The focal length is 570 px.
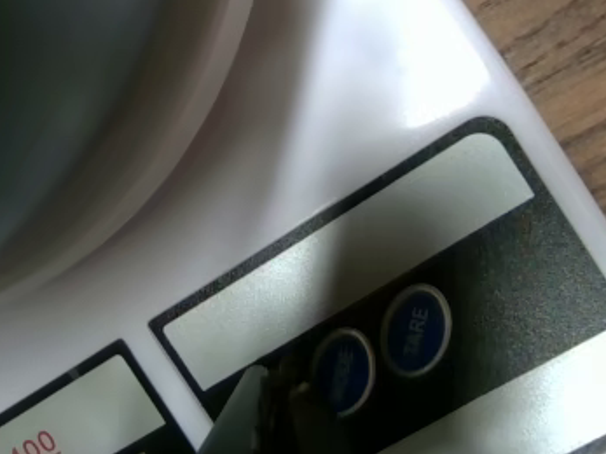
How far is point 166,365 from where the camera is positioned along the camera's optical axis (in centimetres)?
10.1

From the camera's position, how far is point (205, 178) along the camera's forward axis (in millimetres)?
97

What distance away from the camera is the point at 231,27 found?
0.303ft

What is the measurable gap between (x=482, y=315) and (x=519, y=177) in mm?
23

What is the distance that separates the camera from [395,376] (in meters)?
0.10

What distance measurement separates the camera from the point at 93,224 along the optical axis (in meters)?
0.10

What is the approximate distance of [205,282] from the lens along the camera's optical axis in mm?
98

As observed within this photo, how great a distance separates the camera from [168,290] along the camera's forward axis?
9.9 centimetres

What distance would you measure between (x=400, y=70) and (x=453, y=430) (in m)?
0.06

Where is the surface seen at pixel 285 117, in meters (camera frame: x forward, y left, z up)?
(0.094, 0.003, 0.018)

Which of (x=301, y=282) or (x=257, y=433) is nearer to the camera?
(x=257, y=433)

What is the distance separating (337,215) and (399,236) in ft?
0.03

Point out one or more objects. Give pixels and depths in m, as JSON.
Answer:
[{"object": "white scale", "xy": [426, 109], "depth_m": 0.090}]

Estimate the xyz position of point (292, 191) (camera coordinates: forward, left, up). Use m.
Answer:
(0.094, 0.002, 0.006)

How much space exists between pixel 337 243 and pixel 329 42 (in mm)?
33

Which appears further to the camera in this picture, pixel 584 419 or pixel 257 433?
pixel 584 419

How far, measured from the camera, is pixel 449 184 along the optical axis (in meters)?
0.09
